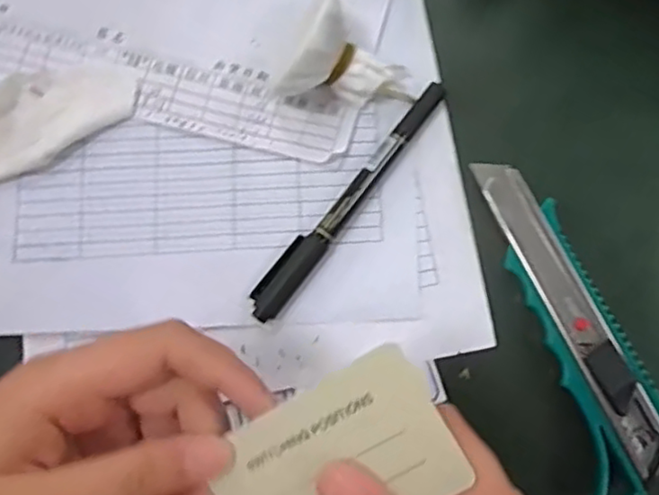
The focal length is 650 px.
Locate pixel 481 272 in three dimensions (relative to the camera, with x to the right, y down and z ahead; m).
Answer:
(0.073, 0.012, 0.300)

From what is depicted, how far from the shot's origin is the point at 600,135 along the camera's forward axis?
0.301 meters

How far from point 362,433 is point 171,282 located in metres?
0.139

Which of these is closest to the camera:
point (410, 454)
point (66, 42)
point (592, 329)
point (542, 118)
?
point (410, 454)

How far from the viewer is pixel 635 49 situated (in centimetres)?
30.6

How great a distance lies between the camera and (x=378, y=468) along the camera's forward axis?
21.7 centimetres

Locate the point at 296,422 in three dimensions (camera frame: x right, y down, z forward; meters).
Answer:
(-0.010, 0.059, 0.224)

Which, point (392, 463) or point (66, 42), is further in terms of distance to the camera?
point (66, 42)

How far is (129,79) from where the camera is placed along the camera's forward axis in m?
0.335

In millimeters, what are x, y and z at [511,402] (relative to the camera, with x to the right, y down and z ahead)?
(84, 71, 293)

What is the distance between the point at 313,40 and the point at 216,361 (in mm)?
140

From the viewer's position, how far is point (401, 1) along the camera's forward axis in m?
0.324

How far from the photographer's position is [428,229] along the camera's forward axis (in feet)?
1.005

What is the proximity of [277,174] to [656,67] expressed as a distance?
19.6cm

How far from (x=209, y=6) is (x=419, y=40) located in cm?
10.6

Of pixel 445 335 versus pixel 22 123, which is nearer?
pixel 445 335

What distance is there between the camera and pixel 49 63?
0.343 metres

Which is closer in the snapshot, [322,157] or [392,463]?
[392,463]

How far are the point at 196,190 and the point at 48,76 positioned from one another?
93 mm

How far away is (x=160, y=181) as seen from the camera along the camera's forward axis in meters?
0.326

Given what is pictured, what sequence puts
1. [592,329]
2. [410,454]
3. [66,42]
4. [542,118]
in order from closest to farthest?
[410,454], [592,329], [542,118], [66,42]

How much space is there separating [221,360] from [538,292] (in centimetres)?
14.2

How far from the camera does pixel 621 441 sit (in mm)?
264
